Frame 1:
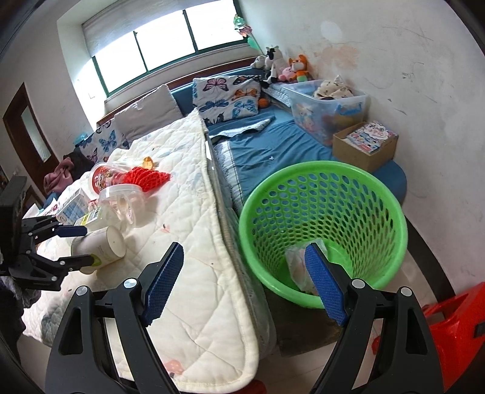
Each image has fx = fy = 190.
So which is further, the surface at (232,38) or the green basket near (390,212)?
the surface at (232,38)
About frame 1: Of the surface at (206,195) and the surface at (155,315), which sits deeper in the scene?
the surface at (206,195)
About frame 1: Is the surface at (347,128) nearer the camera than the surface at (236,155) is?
yes
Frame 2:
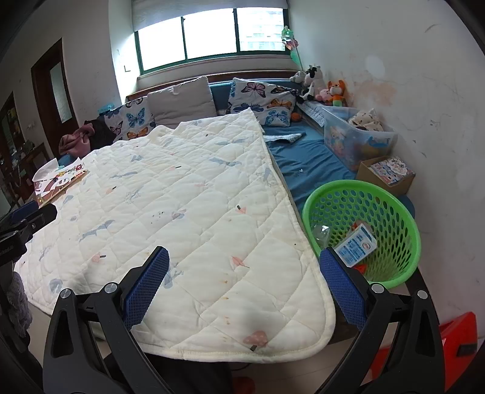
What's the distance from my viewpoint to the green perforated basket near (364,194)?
0.389 meters
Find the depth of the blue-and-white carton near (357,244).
0.355 meters
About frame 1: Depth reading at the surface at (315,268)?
0.096 meters
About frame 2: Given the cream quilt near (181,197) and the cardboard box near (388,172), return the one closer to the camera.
the cream quilt
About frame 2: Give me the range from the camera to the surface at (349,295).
0.068 meters
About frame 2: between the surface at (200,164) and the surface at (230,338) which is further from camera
the surface at (200,164)
